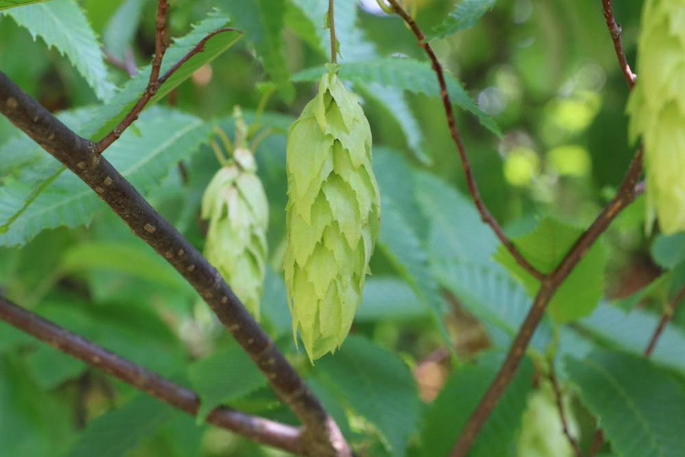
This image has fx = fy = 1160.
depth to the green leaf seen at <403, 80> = 0.23 m
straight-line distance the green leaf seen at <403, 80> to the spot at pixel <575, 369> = 0.08 m
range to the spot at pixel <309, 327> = 0.18 m
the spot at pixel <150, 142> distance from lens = 0.25 m
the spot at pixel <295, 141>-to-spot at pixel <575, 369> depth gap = 0.08 m
